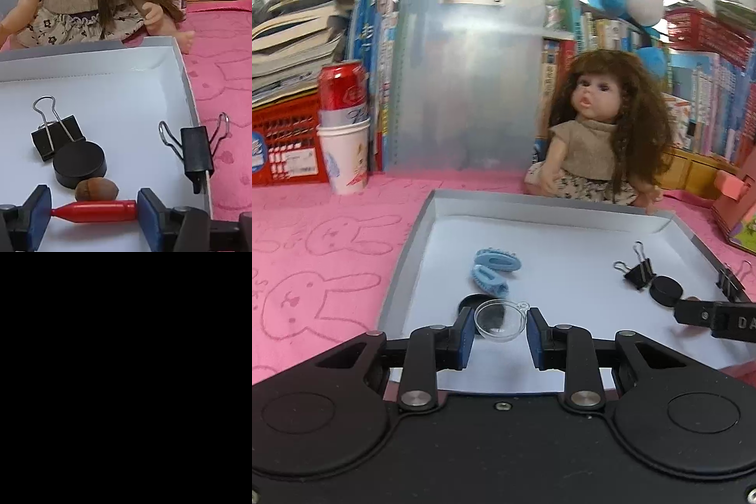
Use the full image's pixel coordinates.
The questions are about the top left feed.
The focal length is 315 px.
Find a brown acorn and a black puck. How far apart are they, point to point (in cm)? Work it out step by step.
Brown acorn: pixel (98, 189), depth ≈ 17.1 cm
Black puck: pixel (81, 163), depth ≈ 19.4 cm
Offset in the image plane ≈ 1.5 cm
Depth offset = 19.4 - 17.1 = 2.3 cm
Total distance = √(offset in the image plane² + depth offset²) = √(1.5² + 2.3²) = 2.7 cm
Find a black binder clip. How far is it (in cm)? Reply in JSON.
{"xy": [58, 134], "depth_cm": 21.7}
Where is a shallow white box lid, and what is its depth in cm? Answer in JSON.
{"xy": [186, 85], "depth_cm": 21.1}
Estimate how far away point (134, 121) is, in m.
0.232
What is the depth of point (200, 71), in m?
0.277
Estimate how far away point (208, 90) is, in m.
0.253
